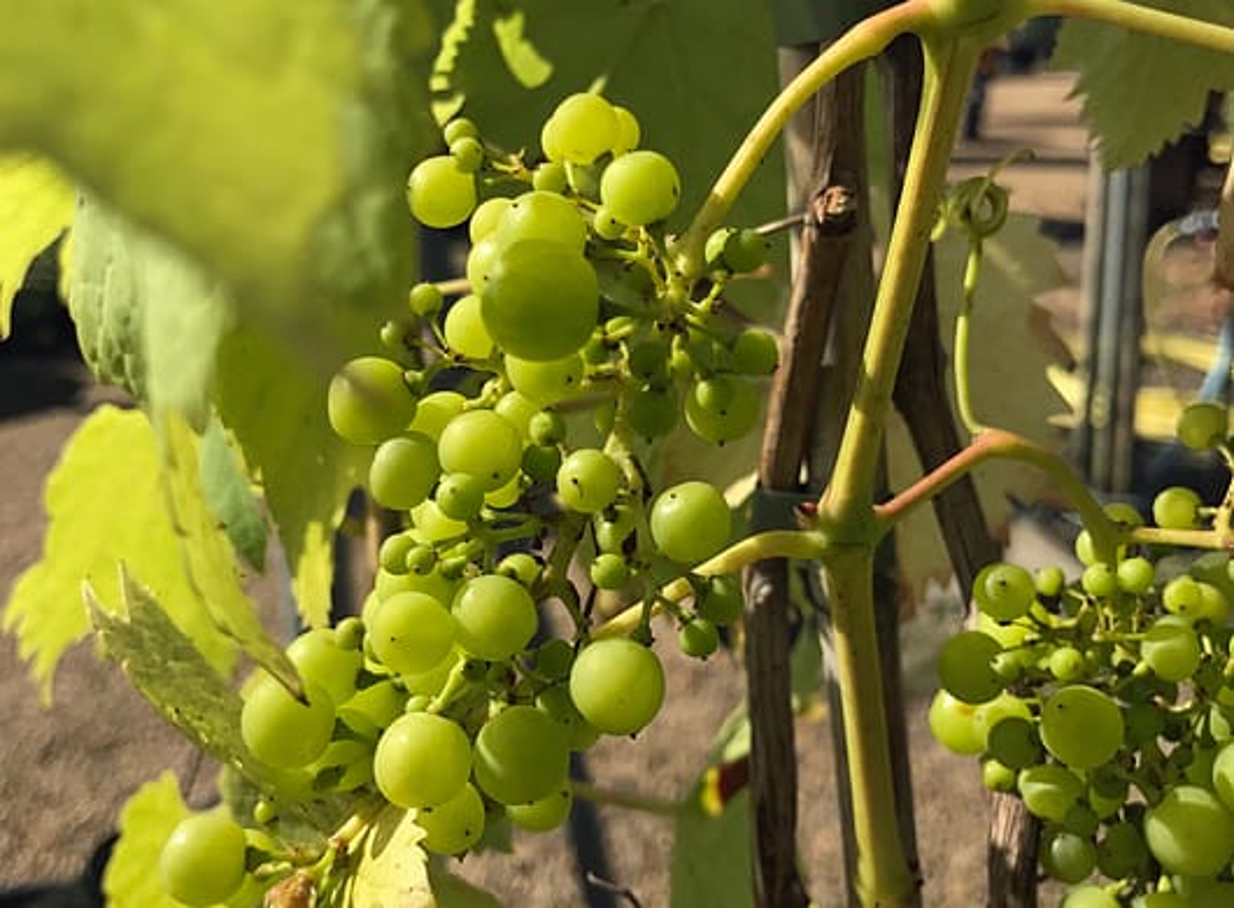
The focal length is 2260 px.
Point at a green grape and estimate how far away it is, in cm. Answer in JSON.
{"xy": [541, 301], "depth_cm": 26.2}
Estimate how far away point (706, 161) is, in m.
0.386
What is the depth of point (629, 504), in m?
0.287
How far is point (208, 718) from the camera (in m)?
0.317
